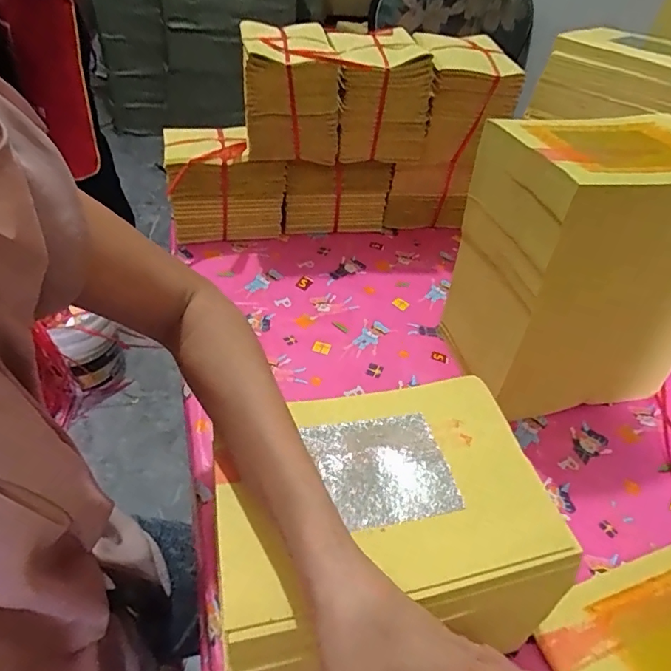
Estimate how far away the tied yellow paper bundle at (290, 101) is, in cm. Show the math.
Opposite edges: (292, 24), (291, 160)
Real span ≈ 18.9 cm
Apparent span = sqrt((292 - 291)^2 + (160 - 24)^2) = 136 px
Focal length ≈ 500 px
Depth = focal length * real span / apparent span = 500 * 18.9 / 136 = 69.5 cm
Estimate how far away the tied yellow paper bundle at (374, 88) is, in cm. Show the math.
Opposite edges: (384, 29), (383, 163)
Real span ≈ 19.4 cm
Apparent span = sqrt((384 - 383)^2 + (163 - 29)^2) = 134 px
Depth = focal length * real span / apparent span = 500 * 19.4 / 134 = 72.4 cm
